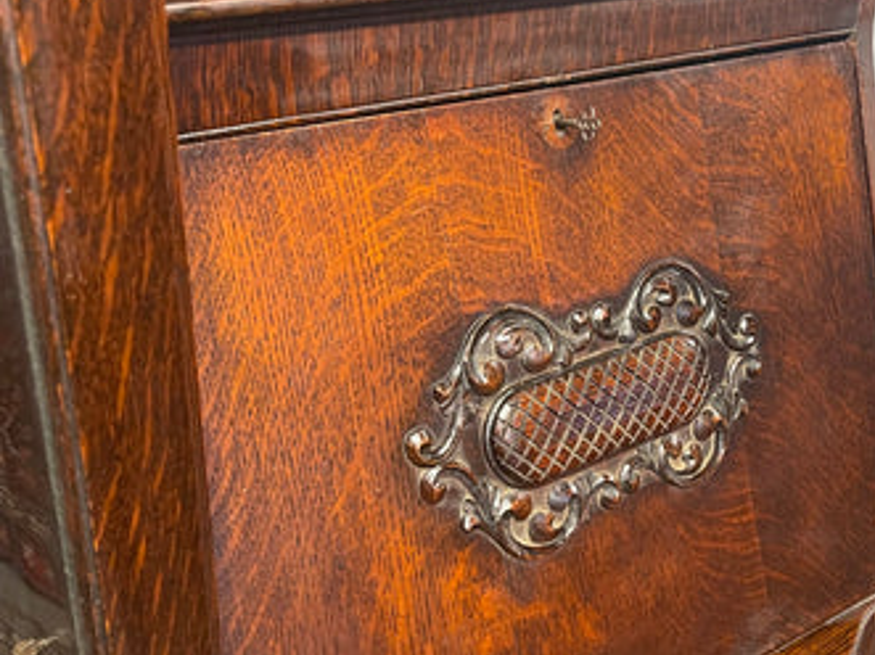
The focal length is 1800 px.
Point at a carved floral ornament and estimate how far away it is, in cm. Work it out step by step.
Pixel: (585, 408)
Edge pixels: (421, 489), (754, 323)
Apparent span = √((754 - 421)² + (489 - 323)²) = 372 px
Actual span ≈ 25.0 cm
Depth = focal length × actual span / apparent span = 1800 × 25.0 / 372 = 121.0 cm
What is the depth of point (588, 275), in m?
1.216
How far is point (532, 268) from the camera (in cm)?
118.5
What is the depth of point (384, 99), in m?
1.105
